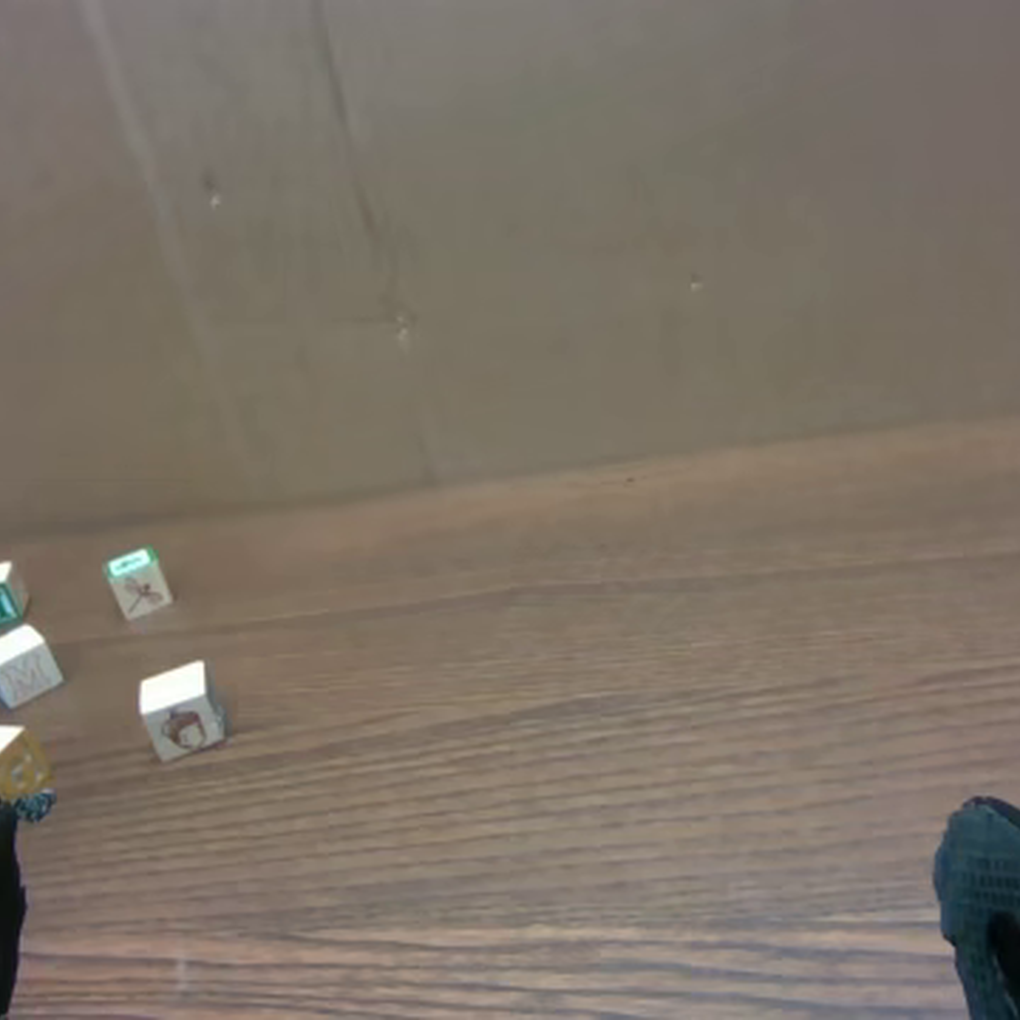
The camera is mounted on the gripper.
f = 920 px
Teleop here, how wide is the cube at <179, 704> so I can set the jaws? 1.4 inches
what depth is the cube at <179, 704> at 16.4 inches
